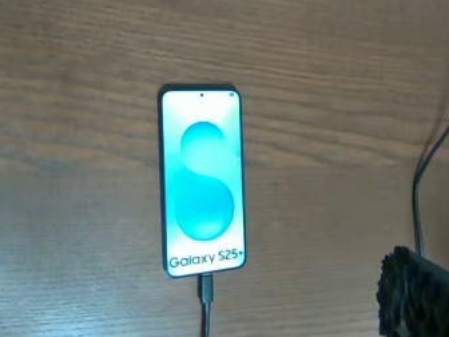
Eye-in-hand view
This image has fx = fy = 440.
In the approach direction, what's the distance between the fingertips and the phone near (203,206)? 230mm
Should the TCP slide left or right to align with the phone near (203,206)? right
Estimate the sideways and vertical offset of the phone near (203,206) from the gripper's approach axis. right by 22mm / down by 157mm
